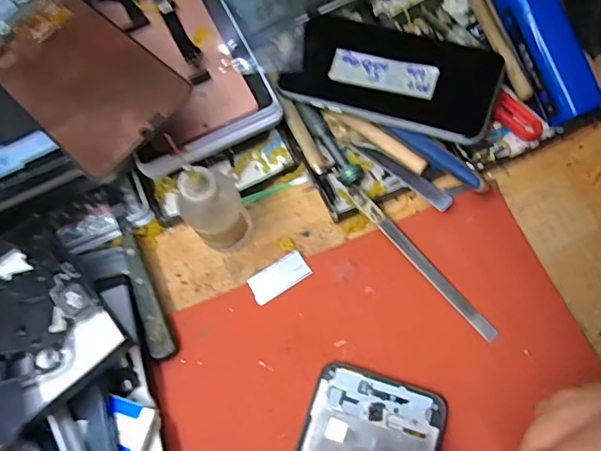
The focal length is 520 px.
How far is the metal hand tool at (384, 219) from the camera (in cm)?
34.2
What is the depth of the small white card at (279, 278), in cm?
33.6
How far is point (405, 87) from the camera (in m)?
0.353
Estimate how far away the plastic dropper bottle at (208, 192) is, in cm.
29.5
